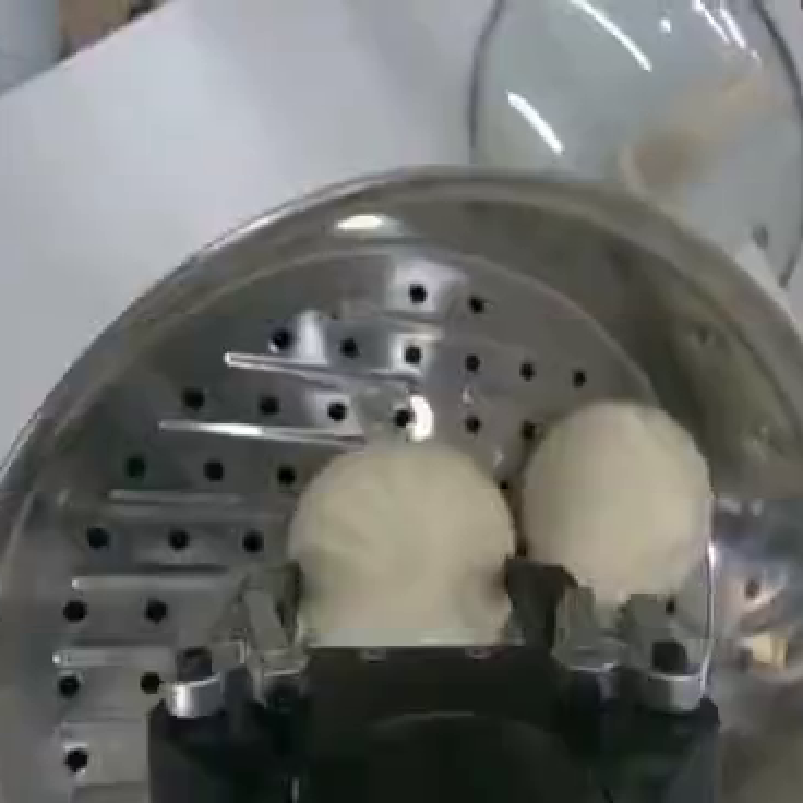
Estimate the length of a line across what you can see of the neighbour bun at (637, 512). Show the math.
Actual span ≈ 7.0 cm
Opposite edges: (541, 443), (701, 558)
Span in pixels = sqrt((701 - 541)^2 + (558 - 443)^2) = 197 px
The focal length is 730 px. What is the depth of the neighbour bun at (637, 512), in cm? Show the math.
Distance from the camera = focal length * actual span / span in pixels = 730 * 7.0 / 197 = 25.9 cm
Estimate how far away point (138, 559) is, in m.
0.230
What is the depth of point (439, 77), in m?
0.447
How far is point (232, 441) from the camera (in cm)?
24.2
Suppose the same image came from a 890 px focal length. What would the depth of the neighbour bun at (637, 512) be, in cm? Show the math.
Distance from the camera = focal length * actual span / span in pixels = 890 * 7.0 / 197 = 31.6 cm
